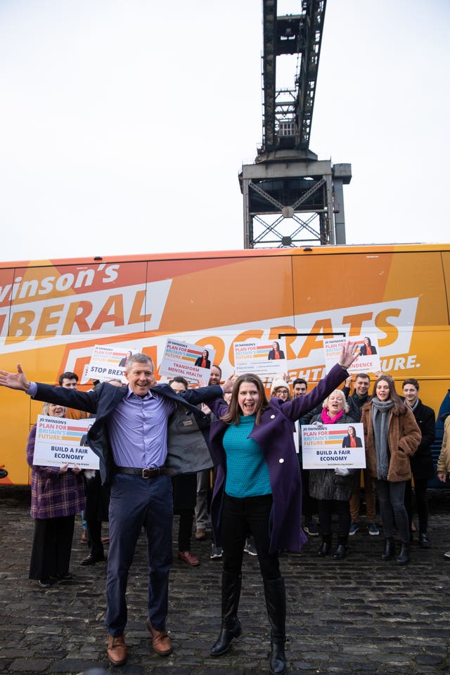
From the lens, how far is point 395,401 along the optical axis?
5578 mm

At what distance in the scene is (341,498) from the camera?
554 centimetres

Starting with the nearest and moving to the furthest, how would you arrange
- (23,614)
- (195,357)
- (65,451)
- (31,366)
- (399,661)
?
(399,661), (23,614), (65,451), (195,357), (31,366)

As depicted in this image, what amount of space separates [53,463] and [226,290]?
13.3ft

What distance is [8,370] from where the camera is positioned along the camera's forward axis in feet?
25.4

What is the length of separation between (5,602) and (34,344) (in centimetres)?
435

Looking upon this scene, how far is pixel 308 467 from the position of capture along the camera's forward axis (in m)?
5.39

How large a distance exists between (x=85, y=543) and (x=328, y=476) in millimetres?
3400

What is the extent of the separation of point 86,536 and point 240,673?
3.69 m

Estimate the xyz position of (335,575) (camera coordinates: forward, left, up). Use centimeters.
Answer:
(497, -122, -263)

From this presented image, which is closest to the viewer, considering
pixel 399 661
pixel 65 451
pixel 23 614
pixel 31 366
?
pixel 399 661

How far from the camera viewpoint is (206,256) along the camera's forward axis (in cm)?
791

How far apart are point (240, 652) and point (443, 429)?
16.6ft

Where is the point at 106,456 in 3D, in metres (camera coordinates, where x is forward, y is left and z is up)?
(3.51, 0.92, -0.93)

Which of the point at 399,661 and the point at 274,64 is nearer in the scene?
the point at 399,661

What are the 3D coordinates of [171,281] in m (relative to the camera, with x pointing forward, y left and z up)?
(7.82, 0.93, 0.97)

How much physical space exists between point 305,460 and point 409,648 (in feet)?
7.20

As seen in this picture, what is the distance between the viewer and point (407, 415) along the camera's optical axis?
561 centimetres

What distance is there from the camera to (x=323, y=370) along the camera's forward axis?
7.31 metres

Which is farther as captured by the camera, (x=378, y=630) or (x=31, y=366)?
(x=31, y=366)

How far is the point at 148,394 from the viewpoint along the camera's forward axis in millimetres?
3768

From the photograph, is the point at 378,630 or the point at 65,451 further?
the point at 65,451

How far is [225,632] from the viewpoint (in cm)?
343
